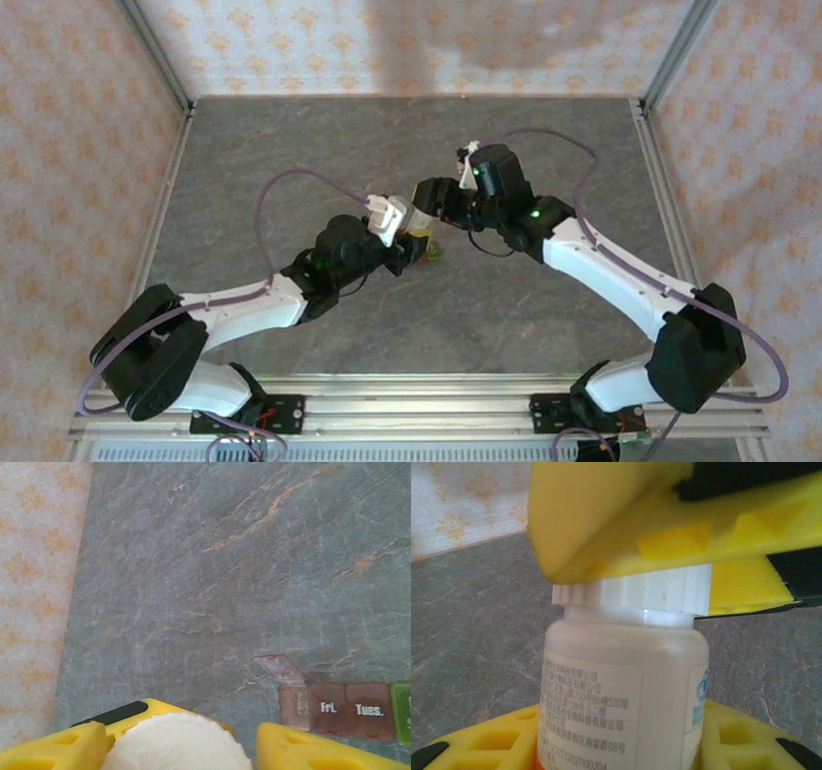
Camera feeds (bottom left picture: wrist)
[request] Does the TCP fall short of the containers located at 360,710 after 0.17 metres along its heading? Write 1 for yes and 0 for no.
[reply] 0
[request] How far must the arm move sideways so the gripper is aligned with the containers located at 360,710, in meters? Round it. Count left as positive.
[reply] -0.13
